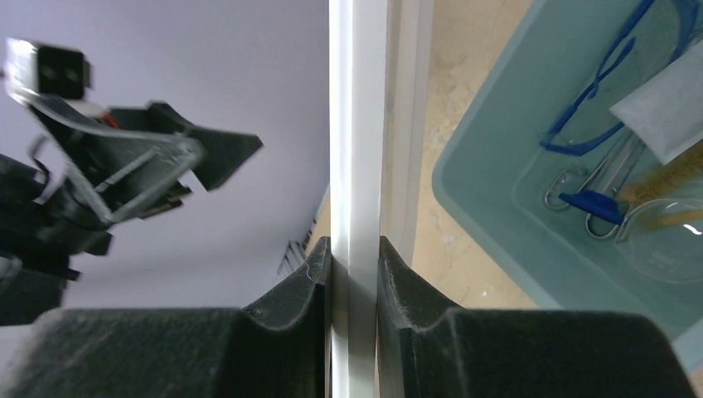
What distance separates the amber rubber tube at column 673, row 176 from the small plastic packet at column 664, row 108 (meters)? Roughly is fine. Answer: 0.06
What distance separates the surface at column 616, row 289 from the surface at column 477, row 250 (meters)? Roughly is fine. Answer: 0.15
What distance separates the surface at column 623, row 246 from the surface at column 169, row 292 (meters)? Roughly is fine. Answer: 0.80
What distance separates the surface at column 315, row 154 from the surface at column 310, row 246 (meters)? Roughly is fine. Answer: 0.21
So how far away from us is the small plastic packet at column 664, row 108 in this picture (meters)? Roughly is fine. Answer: 0.27
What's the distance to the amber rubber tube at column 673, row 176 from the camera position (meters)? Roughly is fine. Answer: 0.30
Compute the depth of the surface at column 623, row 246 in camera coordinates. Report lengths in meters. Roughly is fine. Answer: 0.32
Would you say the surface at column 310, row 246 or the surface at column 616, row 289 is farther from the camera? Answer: surface at column 310, row 246
